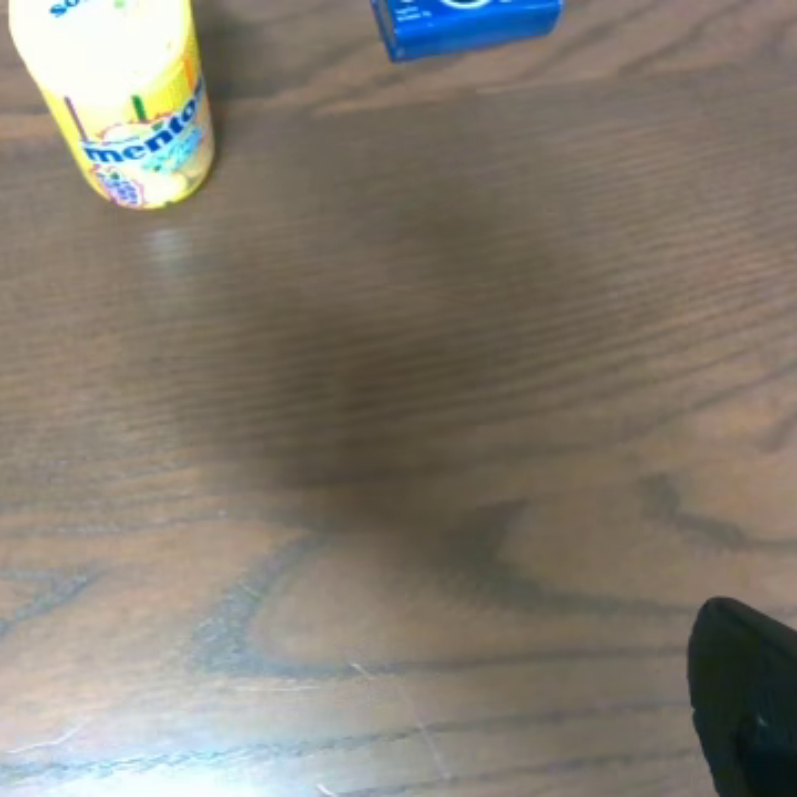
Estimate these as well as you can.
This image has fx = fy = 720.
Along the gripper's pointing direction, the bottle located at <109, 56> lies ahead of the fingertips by 0.17 m.
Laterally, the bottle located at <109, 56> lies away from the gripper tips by 0.07 m left.
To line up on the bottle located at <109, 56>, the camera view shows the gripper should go up.
